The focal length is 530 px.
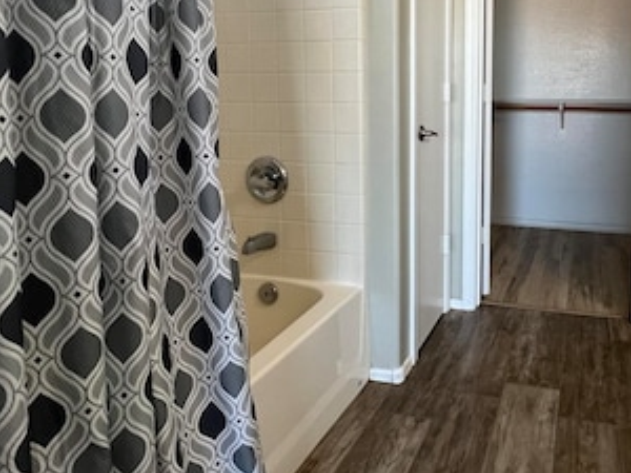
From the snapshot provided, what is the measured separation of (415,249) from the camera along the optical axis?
2.02m

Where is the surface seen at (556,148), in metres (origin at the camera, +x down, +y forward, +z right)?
(-0.63, 3.54, 1.75)

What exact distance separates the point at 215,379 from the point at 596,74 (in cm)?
326

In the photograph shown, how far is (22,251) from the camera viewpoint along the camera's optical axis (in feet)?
2.91

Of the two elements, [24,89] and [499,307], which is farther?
[499,307]

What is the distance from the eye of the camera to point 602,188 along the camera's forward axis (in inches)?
136

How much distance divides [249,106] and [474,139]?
998 mm

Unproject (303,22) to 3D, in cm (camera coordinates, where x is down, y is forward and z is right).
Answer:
(-75, 181, -3)

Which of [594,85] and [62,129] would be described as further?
[594,85]

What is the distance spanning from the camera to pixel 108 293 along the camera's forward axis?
3.32 ft

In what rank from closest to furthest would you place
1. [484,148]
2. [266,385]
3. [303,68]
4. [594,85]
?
[266,385] < [303,68] < [484,148] < [594,85]

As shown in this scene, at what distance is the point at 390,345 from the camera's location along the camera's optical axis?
78.4 inches

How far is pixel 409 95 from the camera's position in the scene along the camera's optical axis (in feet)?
5.93

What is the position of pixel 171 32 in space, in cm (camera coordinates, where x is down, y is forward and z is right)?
(-40, 107, -26)

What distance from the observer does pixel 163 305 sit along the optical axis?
3.55ft

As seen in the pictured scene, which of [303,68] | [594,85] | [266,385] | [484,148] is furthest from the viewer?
[594,85]

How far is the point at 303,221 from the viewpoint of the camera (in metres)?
2.01

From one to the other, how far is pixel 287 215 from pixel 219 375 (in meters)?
0.89

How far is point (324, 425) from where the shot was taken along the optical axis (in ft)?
5.90

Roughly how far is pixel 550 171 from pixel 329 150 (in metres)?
2.39

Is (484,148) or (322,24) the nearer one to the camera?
(322,24)

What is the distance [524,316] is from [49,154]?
2120 mm

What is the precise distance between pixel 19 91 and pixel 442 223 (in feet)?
5.76
